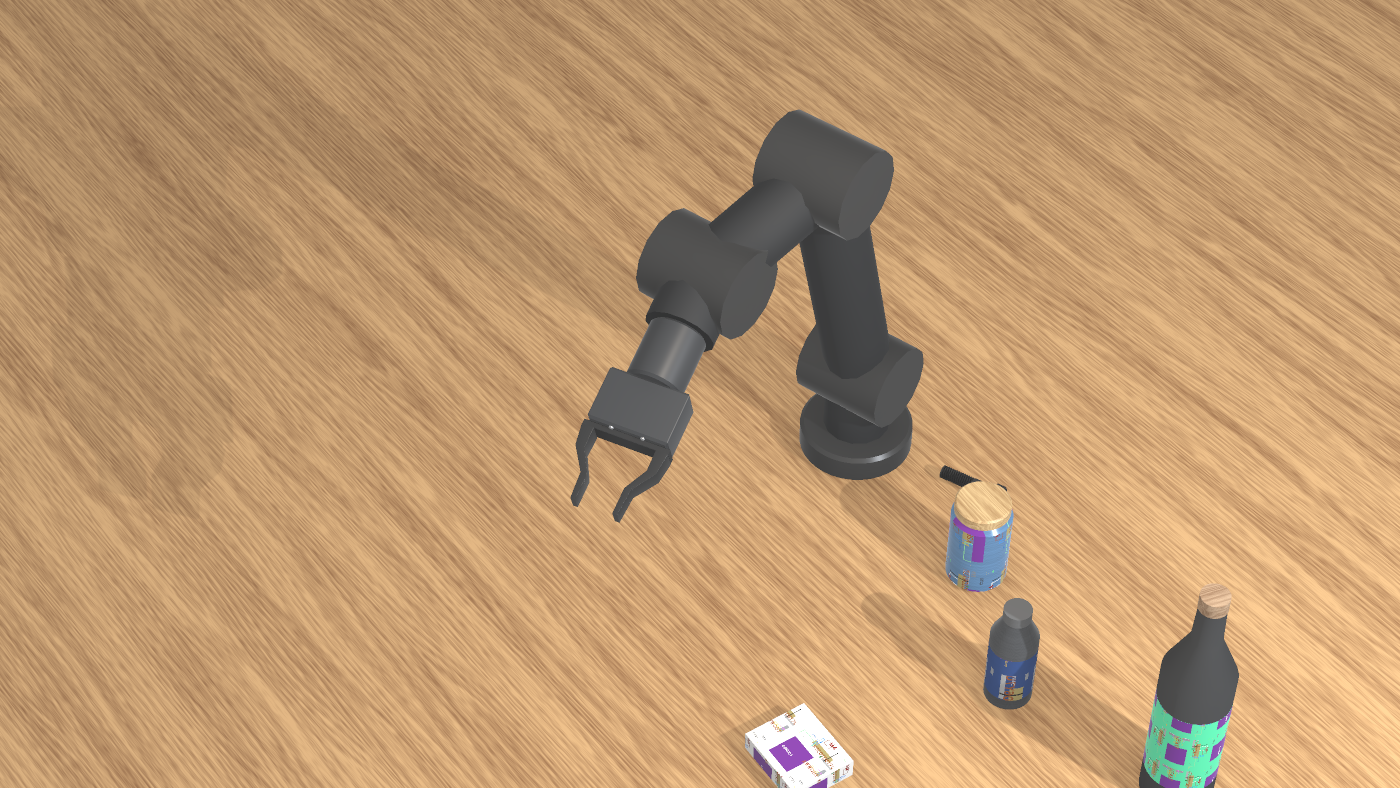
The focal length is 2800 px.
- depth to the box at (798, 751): 2.87 meters
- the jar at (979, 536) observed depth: 2.98 meters
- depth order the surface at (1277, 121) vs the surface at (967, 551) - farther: The surface at (1277, 121)
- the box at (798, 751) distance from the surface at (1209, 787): 0.42 meters
